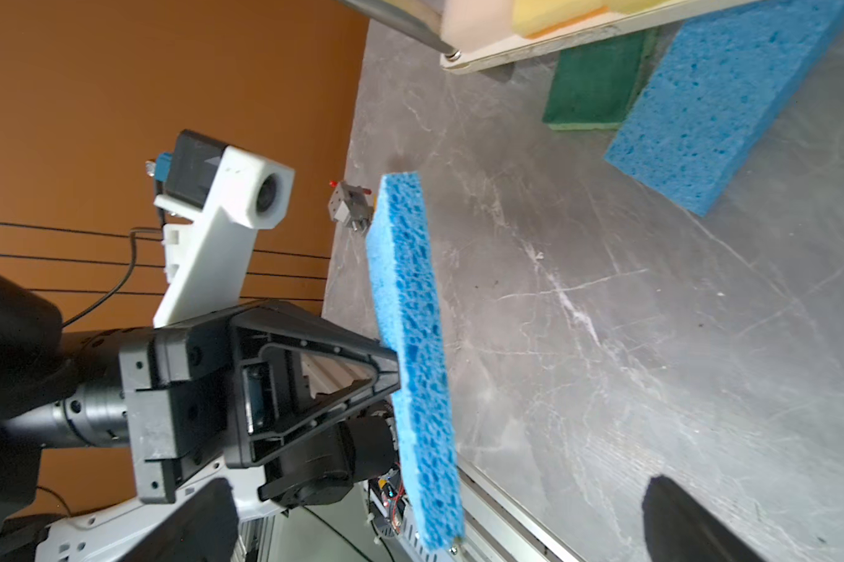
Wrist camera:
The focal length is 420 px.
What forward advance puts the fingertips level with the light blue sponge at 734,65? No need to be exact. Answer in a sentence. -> For the fingertips to be even with the light blue sponge at 734,65, the arm must advance 21 cm.
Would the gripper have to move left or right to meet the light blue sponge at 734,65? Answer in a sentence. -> The light blue sponge at 734,65 is positioned to the gripper's right.
